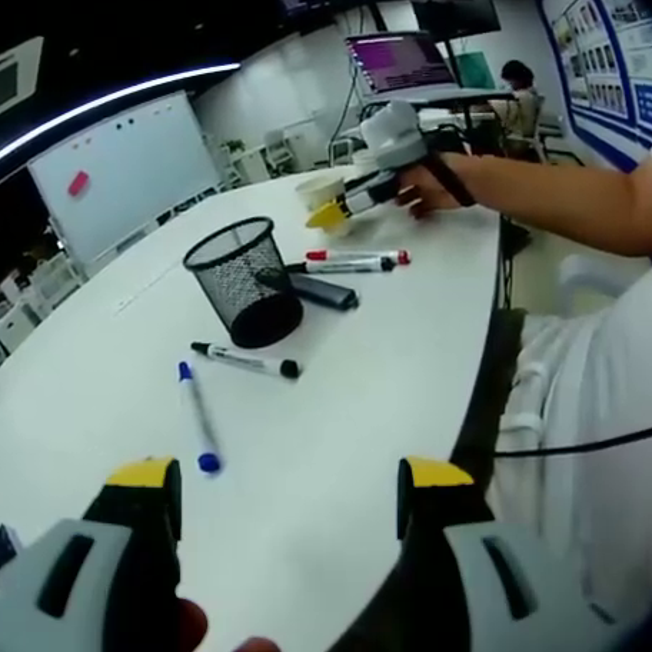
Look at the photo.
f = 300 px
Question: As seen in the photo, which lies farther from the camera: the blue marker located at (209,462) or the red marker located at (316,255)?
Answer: the red marker

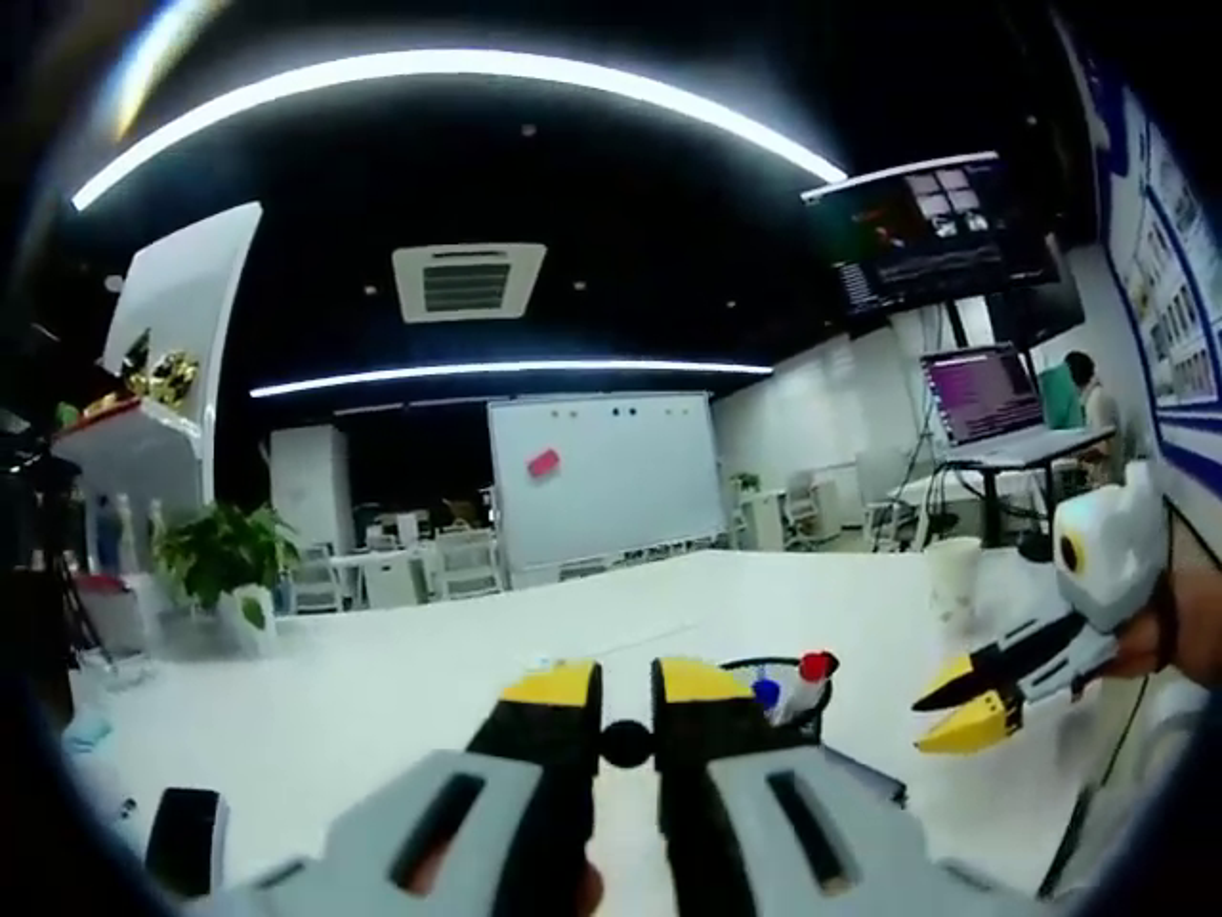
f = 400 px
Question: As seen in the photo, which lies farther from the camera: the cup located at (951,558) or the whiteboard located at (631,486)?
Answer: the whiteboard

